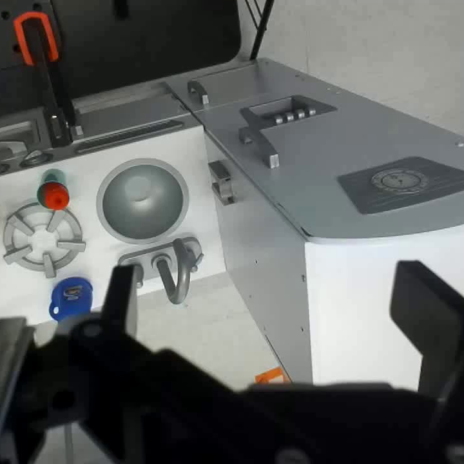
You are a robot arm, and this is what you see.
Question: If the arm reached for the image centre instead of the burner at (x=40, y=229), which way would it be off from the burner, right or left?
Answer: Right.

Question: Turning the image 90 degrees clockwise, in which half would the round grey sink bowl at (x=143, y=191) land, bottom or top?
Answer: Top.

